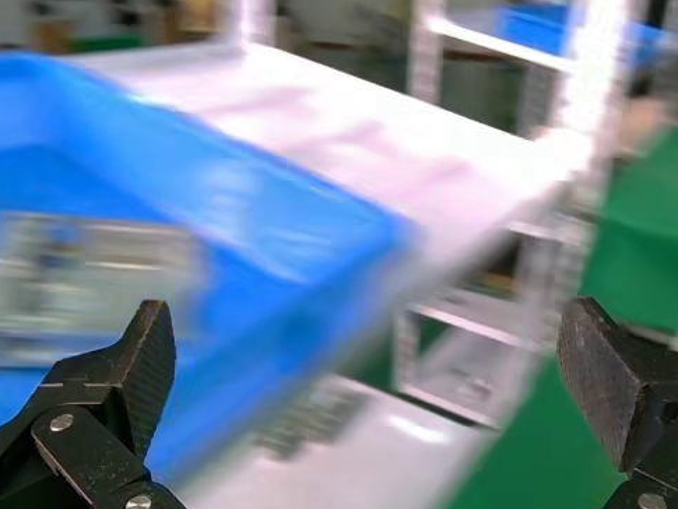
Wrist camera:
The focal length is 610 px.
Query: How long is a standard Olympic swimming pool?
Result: 50 metres
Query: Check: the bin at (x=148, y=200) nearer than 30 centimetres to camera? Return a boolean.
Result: False
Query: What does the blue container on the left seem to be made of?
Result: Plastic
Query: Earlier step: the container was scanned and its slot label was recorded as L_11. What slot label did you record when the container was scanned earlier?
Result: L_11
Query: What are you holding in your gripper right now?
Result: Nothing, the gripper is empty
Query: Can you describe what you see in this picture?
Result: A blurry view past two black gripper fingers shows a blue container with clear or greyish items inside on a white table, with metal framing and a green floor beyond.
